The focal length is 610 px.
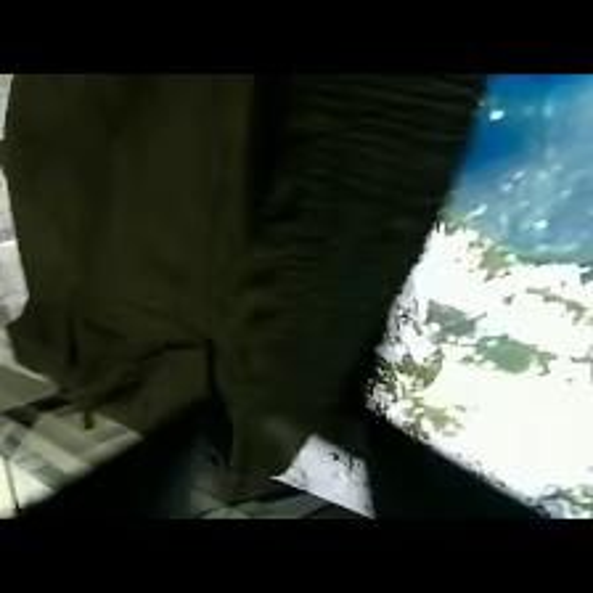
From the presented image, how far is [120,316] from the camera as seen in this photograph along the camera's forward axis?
457 millimetres

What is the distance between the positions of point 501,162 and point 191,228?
0.206 m

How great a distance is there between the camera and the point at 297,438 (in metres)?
0.361

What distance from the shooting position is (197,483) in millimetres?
141

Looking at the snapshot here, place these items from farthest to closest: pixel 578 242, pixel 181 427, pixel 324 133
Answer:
pixel 324 133
pixel 578 242
pixel 181 427

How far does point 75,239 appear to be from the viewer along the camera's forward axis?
18.68 inches

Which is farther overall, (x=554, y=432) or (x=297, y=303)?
(x=297, y=303)

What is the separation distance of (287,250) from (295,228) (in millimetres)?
13

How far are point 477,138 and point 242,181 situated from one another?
0.141 m

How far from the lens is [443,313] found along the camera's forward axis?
0.247 meters

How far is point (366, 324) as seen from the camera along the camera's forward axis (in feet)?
0.977

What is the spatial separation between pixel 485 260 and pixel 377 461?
0.130 metres

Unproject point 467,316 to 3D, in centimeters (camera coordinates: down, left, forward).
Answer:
(-0.5, -8.3, 24.0)

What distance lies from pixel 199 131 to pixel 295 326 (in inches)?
4.91

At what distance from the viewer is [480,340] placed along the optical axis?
0.238 meters

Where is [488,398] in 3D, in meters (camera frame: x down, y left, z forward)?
(0.028, -0.091, 0.241)

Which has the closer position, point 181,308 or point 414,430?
point 414,430

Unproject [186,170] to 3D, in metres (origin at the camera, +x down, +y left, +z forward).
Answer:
(-0.095, 0.043, 0.366)

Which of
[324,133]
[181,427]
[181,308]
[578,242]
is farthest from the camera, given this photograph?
[181,308]

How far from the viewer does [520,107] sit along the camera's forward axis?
208mm

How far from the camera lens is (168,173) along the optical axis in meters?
0.380

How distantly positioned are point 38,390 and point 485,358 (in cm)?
50.2

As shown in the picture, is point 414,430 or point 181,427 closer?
point 181,427
